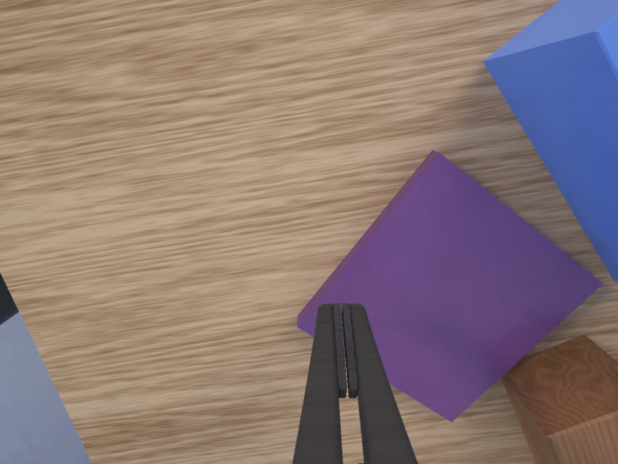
Q1. Verify: the tile at pixel (x=452, y=287) has smaller depth from the camera than the point at (x=537, y=82).
A1. nope

Q2. Give the depth of the block at pixel (x=567, y=403) relative to the camera. Answer in centimetres. No need to be exact.
A2. Depth: 16 centimeters.

Q3. Is the point at (x=148, y=352) farther from the camera than the point at (x=443, y=54), or is it the other way around?
A3. The point at (x=148, y=352), I'd say.

Q4. From the camera, how far is the point at (x=524, y=88) in centimetres? No need to be exact.
A4. It's about 13 centimeters away.

